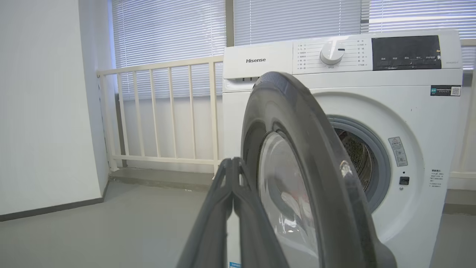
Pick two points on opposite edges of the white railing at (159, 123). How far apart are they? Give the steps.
Actual size ≈ 76.4 cm
Endpoints: (159, 161), (160, 63)
Size in the image = √((160 − 159)² + (161 − 63)²) = 98 px
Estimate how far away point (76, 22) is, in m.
1.101
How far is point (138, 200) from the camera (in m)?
1.269
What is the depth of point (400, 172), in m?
0.427
